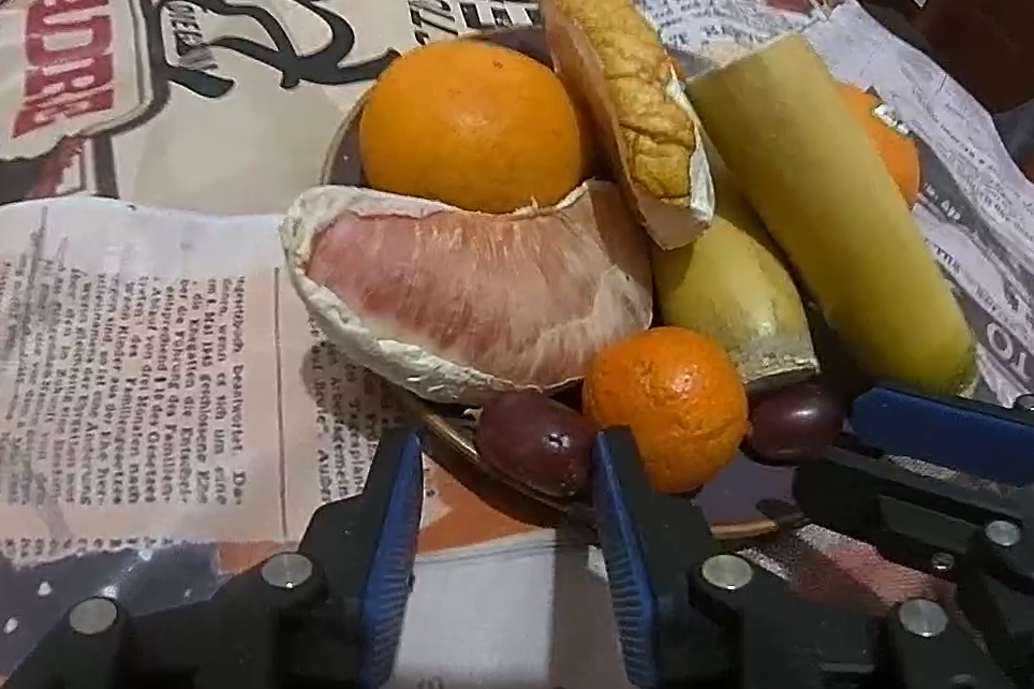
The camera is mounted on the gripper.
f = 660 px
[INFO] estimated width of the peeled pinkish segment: 1.6 inches
